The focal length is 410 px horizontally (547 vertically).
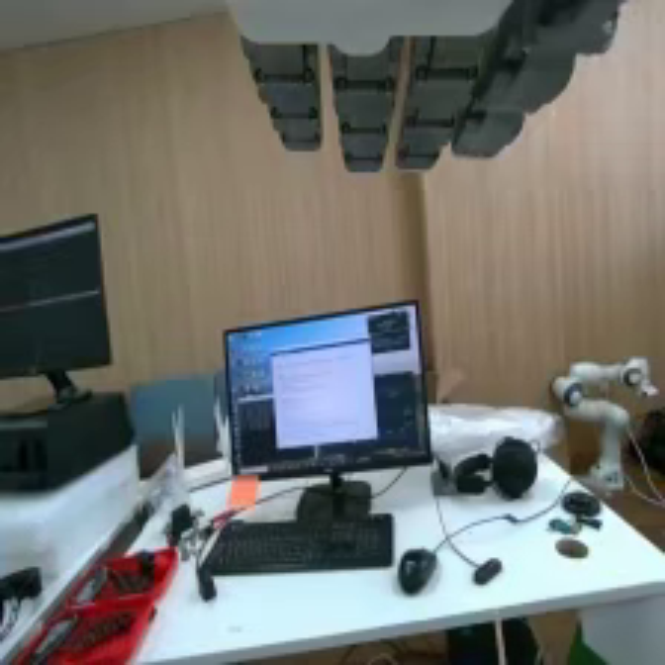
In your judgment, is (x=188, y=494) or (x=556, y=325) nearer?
(x=188, y=494)

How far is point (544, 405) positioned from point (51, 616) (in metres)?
2.523

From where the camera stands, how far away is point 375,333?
3.471 feet

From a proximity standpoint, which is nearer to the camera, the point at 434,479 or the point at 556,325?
the point at 434,479

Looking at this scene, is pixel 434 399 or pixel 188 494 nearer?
pixel 188 494

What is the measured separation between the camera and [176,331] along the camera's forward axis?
8.730 feet

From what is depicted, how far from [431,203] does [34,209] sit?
254.8 cm

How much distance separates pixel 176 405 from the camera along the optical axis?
240.7 cm

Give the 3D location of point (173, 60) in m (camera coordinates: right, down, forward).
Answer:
(-1.031, -1.288, 2.549)

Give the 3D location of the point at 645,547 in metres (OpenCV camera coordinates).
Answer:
(0.598, 0.316, 0.781)

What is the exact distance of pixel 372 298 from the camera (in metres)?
2.646

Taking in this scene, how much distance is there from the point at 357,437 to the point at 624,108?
2.553 metres

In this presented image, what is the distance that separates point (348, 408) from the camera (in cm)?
106.1

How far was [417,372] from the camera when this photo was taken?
1038 millimetres

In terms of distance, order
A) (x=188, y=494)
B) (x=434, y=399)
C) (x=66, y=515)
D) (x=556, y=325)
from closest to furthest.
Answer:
(x=66, y=515)
(x=188, y=494)
(x=434, y=399)
(x=556, y=325)

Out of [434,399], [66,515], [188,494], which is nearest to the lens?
[66,515]

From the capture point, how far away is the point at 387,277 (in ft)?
8.642

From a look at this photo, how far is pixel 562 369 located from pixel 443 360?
2.439ft

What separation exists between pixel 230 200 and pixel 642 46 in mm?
2643

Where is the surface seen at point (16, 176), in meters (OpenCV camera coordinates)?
(-2.075, -0.755, 2.610)

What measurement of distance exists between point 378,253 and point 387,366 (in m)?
1.642

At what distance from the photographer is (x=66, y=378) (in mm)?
1252

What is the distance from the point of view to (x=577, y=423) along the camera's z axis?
265.8cm
